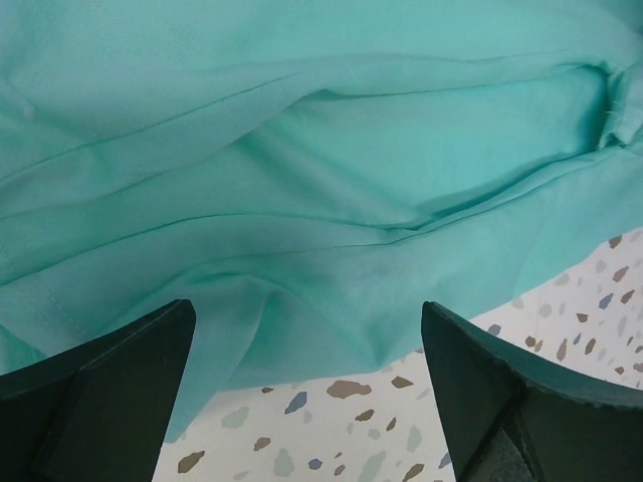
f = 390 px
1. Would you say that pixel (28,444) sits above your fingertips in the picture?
no
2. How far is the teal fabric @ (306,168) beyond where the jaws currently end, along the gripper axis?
0.067 metres
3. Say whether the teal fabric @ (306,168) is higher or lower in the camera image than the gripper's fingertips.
higher
